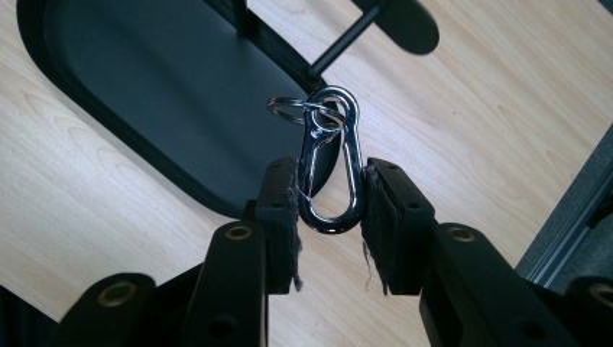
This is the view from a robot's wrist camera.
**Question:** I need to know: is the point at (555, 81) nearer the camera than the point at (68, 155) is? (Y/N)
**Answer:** N

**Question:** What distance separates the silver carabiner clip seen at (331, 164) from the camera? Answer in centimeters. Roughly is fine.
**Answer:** 31

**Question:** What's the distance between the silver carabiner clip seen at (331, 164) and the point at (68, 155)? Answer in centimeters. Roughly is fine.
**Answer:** 24

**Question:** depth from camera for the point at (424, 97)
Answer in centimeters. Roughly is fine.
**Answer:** 33

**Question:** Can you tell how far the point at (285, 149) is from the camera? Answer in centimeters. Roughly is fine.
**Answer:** 30

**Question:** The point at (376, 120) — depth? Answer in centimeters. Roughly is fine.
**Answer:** 32

